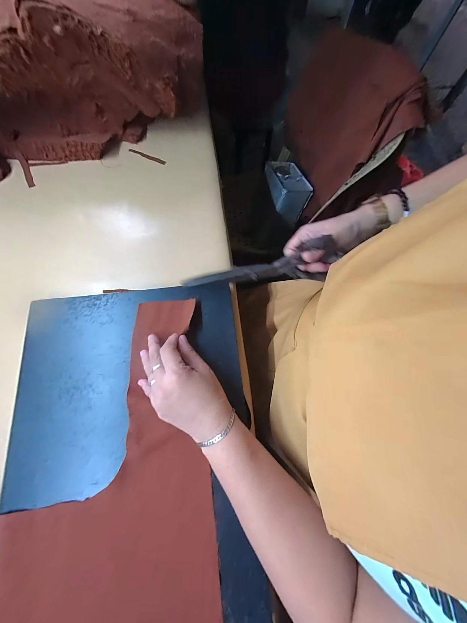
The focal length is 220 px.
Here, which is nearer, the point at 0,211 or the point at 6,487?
the point at 6,487

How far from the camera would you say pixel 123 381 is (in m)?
0.303

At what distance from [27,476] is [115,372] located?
14.7 cm

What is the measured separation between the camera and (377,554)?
132 mm

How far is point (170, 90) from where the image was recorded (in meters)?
0.375

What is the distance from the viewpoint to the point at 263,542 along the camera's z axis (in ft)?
0.697

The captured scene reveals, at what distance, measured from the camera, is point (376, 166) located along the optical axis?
19.94 inches

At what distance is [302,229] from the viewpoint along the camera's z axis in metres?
0.337

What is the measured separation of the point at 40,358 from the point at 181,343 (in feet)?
0.650

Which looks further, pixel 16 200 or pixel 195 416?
pixel 16 200

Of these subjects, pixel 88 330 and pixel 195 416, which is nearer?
pixel 195 416

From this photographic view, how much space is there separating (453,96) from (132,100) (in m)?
1.841

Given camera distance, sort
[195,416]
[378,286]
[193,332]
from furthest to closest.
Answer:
[193,332], [195,416], [378,286]

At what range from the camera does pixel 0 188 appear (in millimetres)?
418

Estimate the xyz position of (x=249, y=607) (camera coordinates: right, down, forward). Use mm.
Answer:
(16, 311, 233)

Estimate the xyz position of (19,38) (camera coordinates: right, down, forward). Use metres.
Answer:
(-0.297, -0.379, 0.307)

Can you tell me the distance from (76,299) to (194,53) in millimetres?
499

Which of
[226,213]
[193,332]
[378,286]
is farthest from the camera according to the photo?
[226,213]

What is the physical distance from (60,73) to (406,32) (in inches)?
103.98

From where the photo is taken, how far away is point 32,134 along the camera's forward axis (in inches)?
16.63

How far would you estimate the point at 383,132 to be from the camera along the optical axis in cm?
49.9

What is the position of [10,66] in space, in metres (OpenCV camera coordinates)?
(-0.328, -0.361, 0.326)

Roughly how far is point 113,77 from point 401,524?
2.050ft
